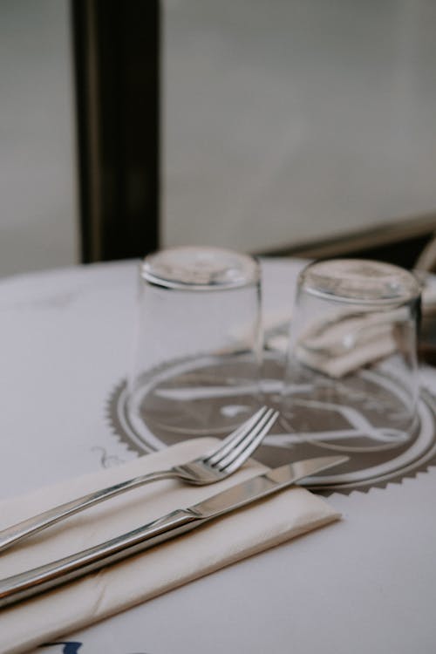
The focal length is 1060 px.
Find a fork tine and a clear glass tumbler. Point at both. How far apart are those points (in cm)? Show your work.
Fork tine: at (241, 442), depth: about 48.1 cm
Clear glass tumbler: at (195, 344), depth: about 60.3 cm
Gap in the image plane: about 4.9 cm
Depth gap = 60.3 - 48.1 = 12.2 cm
Total distance = sqrt(gap in the image plane^2 + depth gap^2) = sqrt(4.9^2 + 12.2^2) = 13.1 cm
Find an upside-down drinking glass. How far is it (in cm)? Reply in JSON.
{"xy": [353, 357], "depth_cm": 59.7}
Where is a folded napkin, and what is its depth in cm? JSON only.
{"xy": [344, 343], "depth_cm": 60.8}
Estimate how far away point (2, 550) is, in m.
0.41
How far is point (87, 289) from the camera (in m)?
0.69
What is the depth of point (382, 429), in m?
0.53
